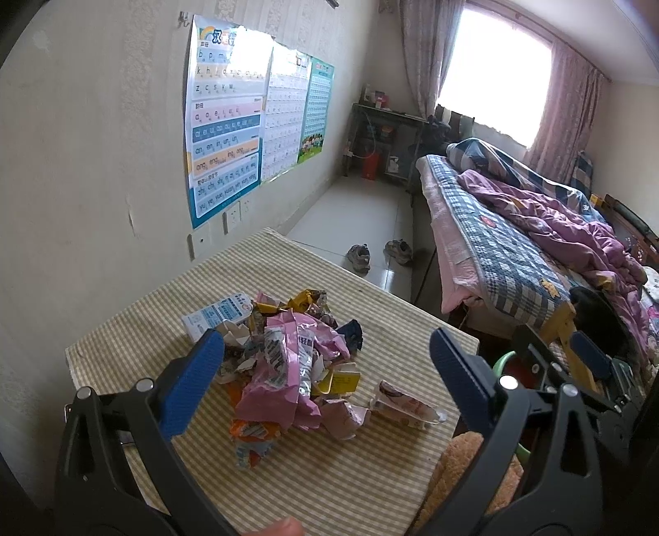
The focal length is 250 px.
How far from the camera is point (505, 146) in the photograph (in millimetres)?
2112

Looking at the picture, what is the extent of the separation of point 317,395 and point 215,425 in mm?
141

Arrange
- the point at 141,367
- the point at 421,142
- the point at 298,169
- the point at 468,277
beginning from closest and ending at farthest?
the point at 141,367, the point at 468,277, the point at 298,169, the point at 421,142

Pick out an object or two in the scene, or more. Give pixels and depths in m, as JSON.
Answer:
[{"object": "striped tablecloth", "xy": [321, 474], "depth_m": 0.219}]

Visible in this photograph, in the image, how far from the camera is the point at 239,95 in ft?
2.050

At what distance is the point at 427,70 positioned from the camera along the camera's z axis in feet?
6.051

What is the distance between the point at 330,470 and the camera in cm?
22.6

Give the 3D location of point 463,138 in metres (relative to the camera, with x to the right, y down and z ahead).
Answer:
(1.389, -1.238, 2.116)

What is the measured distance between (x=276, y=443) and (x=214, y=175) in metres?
0.702

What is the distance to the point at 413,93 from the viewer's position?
6.792 feet

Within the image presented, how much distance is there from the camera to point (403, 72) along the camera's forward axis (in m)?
2.016

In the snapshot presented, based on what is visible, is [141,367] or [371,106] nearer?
[141,367]

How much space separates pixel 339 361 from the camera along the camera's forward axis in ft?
0.987

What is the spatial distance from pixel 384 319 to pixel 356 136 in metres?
2.308

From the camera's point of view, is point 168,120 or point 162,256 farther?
point 162,256

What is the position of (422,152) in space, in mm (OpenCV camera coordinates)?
(883, -1004, 2119)

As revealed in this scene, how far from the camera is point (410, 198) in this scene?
2221mm

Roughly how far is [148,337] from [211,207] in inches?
19.57
